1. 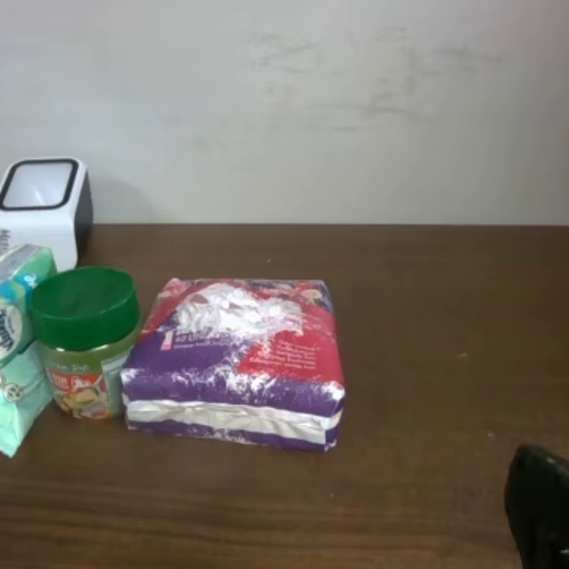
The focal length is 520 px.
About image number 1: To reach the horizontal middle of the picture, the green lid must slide right.
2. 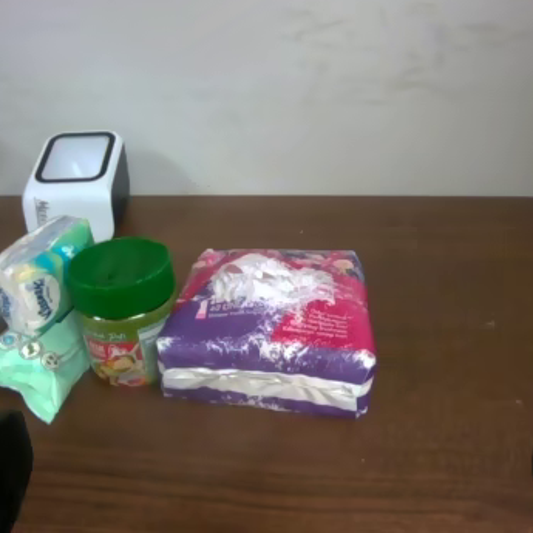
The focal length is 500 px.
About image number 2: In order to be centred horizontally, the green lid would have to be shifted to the right.
